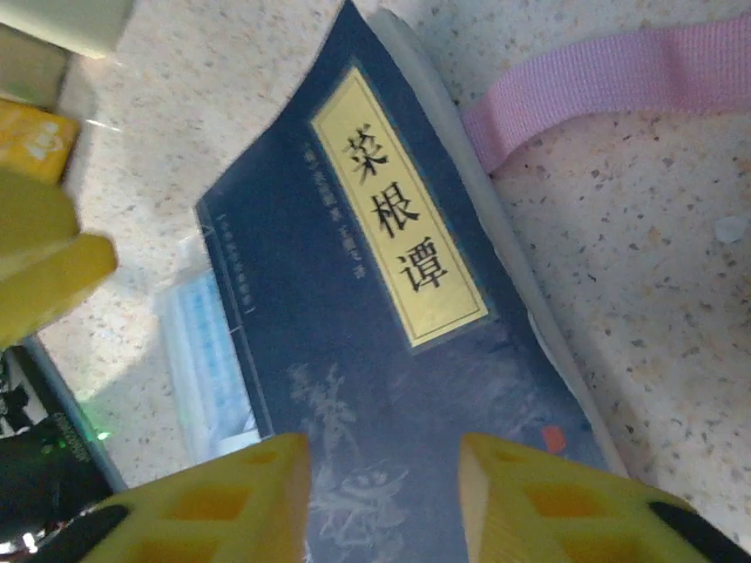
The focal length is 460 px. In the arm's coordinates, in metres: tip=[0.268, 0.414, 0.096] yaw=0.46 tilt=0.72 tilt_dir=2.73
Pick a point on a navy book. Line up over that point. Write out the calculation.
Navy book: pixel (384, 339)
Going straight down, the gripper lands at: (478, 406)
Offset right in the picture ~ -0.035 m
Offset up in the picture ~ 0.020 m
Picture right, in the arm's axes = (cos(yaw), sin(yaw)) = (cos(0.46), sin(0.46)) = (0.896, 0.444)
Picture up, in the arm's axes = (-sin(yaw), cos(yaw)) = (-0.444, 0.896)
Move = offset right * picture right + offset up * picture up = -0.035 * (0.896, 0.444) + 0.020 * (-0.444, 0.896) = (-0.040, 0.002) m
Goal = tip + move = (0.268, 0.414) + (-0.040, 0.002) = (0.228, 0.416) m
Distance to move = sqrt((-0.040)**2 + 0.002**2) = 0.040 m
Already lined up (within 0.02 m)? 0.040 >= 0.02, so no
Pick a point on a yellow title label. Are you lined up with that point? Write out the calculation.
Yellow title label: pixel (434, 292)
Going straight down, the gripper lands at: (478, 406)
Offset right in the picture ~ -0.014 m
Offset up in the picture ~ 0.036 m
Picture right, in the arm's axes = (cos(yaw), sin(yaw)) = (cos(0.46), sin(0.46)) = (0.896, 0.444)
Picture up, in the arm's axes = (-sin(yaw), cos(yaw)) = (-0.444, 0.896)
Move = offset right * picture right + offset up * picture up = -0.014 * (0.896, 0.444) + 0.036 * (-0.444, 0.896) = (-0.029, 0.026) m
Goal = tip + move = (0.268, 0.414) + (-0.029, 0.026) = (0.239, 0.440) m
Distance to move = sqrt((-0.029)**2 + 0.026**2) = 0.039 m
Lined up (within 0.02 m)? 0.039 >= 0.02, so no
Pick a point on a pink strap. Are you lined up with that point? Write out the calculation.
Pink strap: pixel (692, 69)
Going straight down, the gripper lands at: (478, 406)
Offset right in the picture ~ 0.062 m
Offset up in the picture ~ 0.100 m
Picture right, in the arm's axes = (cos(yaw), sin(yaw)) = (cos(0.46), sin(0.46)) = (0.896, 0.444)
Picture up, in the arm's axes = (-sin(yaw), cos(yaw)) = (-0.444, 0.896)
Move = offset right * picture right + offset up * picture up = 0.062 * (0.896, 0.444) + 0.100 * (-0.444, 0.896) = (0.011, 0.117) m
Goal = tip + move = (0.268, 0.414) + (0.011, 0.117) = (0.279, 0.531) m
Distance to move = sqrt(0.011**2 + 0.117**2) = 0.118 m
Lined up (within 0.02 m)? 0.118 >= 0.02, so no
